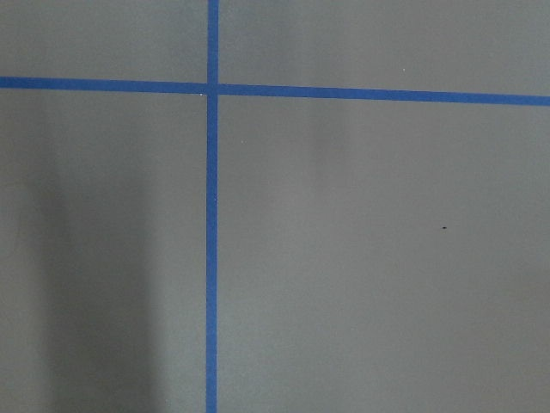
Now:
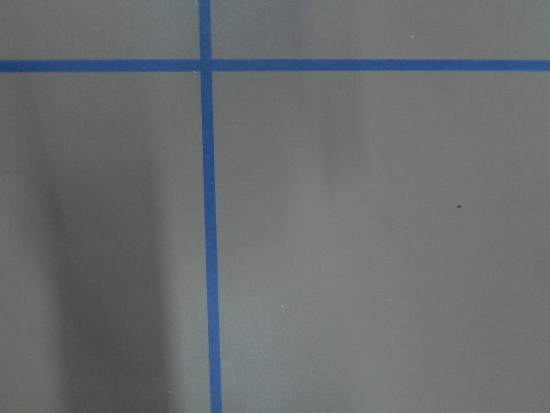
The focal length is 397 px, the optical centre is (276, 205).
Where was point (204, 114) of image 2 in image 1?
[209, 134]
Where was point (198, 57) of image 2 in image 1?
[205, 81]
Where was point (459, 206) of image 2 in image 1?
[444, 228]
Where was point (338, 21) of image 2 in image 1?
[336, 52]
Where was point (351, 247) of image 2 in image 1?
[344, 263]
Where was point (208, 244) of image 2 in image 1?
[208, 258]
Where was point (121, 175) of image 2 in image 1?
[128, 190]
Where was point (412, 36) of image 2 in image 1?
[403, 69]
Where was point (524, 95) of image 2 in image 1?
[505, 126]
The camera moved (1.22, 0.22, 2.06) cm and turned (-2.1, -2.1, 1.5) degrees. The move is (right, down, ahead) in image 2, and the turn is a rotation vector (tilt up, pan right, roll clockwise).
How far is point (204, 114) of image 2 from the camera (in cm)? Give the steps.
Match in image 1: (209, 134)
Lens distortion: small
Without the rotation = (209, 134) rotated by (2.1, 2.1, -1.5) degrees = (221, 121)
Disparity in x = 221 - 204 = 17 px
Pixels from centre = 221 - 276 = -55 px
Depth = (focal length * move right - pixels from centre * move ahead) / disparity = (397 * 1.22 - (-55) * 2.06) / 17 = (484.34 - (-113.3)) / 17 = 597.64 / 17 = 35.2 cm
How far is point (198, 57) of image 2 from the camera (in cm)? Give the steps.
Match in image 1: (205, 81)
Lens distortion: small
Without the rotation = (205, 81) rotated by (2.1, 2.1, -1.5) degrees = (216, 67)
Disparity in x = 216 - 198 = 18 px
Pixels from centre = 216 - 276 = -60 px
Depth = (focal length * move right - pixels from centre * move ahead) / disparity = (397 * 1.22 - (-60) * 2.06) / 18 = (484.34 - (-123.6)) / 18 = 607.94 / 18 = 33.8 cm
